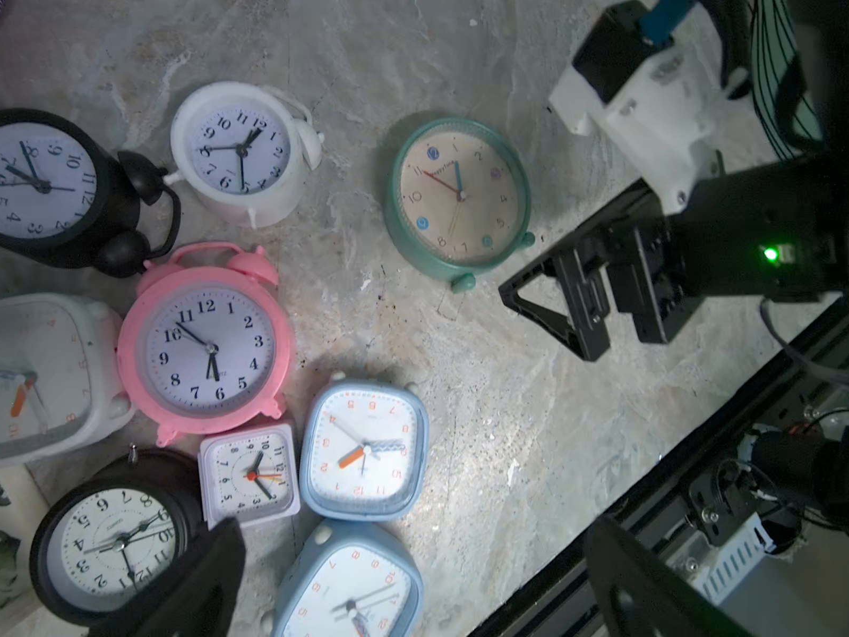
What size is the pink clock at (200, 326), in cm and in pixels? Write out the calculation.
Actual size ≈ 13.6 cm
Edges: (181, 248), (225, 430)
Size in pixels = sqrt((225 - 181)^2 + (430 - 248)^2) = 187 px
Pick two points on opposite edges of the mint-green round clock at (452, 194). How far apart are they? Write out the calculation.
Actual size ≈ 12.1 cm
Edges: (411, 137), (501, 262)
Size in pixels = sqrt((501 - 411)^2 + (262 - 137)^2) = 154 px
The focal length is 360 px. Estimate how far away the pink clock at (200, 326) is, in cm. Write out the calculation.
Distance = focal length * actual size / size in pixels = 360 * 13.6 / 187 = 26.2 cm
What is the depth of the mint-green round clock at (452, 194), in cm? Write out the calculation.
Distance = focal length * actual size / size in pixels = 360 * 12.1 / 154 = 28.3 cm
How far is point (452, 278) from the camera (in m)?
0.312
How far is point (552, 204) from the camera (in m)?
0.358
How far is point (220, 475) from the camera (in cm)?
25.0
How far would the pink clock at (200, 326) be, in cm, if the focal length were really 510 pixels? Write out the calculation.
Distance = focal length * actual size / size in pixels = 510 * 13.6 / 187 = 37.1 cm
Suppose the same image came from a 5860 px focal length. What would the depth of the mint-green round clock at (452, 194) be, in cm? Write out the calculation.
Distance = focal length * actual size / size in pixels = 5860 * 12.1 / 154 = 460.4 cm
